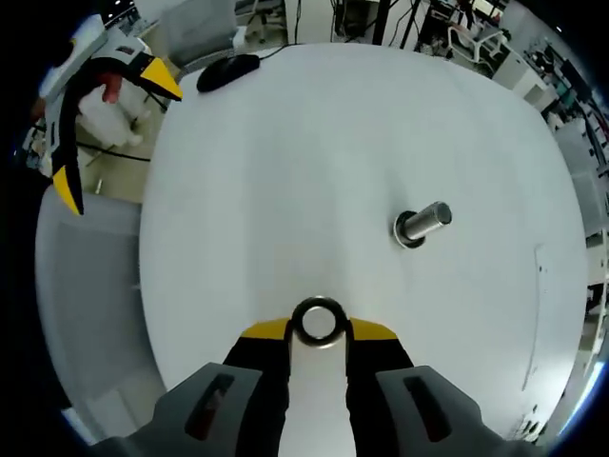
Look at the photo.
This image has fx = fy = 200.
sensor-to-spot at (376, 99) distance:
22 centimetres
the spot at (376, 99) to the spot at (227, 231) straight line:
24 centimetres
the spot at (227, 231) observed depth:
18 centimetres
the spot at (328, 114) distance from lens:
21 centimetres
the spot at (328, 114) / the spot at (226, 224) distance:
17 centimetres
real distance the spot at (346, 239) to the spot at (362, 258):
2 centimetres
